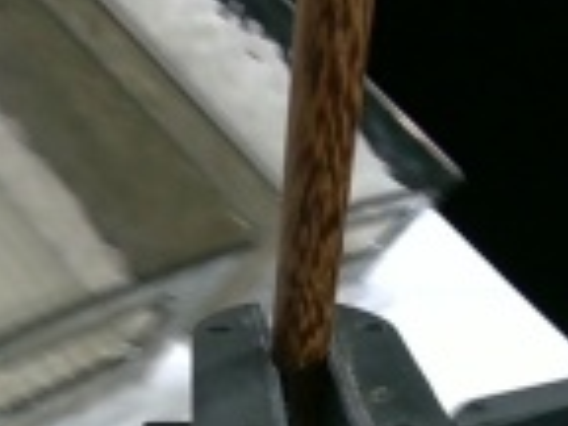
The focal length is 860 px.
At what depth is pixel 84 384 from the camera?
0.263 m

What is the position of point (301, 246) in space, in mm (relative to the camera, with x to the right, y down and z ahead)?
(2, 4, 87)

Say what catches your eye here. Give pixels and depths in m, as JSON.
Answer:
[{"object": "brown wood-grained chopstick", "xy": [321, 100], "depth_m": 0.081}]

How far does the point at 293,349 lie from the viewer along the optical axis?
0.091m

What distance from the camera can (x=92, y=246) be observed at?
0.329 metres

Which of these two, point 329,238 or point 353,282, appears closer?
point 329,238

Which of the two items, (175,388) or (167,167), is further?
(175,388)

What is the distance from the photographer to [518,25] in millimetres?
985

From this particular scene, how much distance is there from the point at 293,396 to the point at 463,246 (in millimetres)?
485

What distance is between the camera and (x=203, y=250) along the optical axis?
0.977ft

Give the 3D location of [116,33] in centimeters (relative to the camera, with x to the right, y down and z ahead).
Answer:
(-6.6, -7.0, 34.0)

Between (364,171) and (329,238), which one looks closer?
(329,238)

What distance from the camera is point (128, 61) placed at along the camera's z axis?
13.32 inches

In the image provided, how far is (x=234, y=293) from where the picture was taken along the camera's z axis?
0.330m

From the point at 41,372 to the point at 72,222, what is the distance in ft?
0.361

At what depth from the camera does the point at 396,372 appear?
88 mm

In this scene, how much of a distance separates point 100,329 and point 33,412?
3.3 centimetres

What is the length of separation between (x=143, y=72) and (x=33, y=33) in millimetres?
45
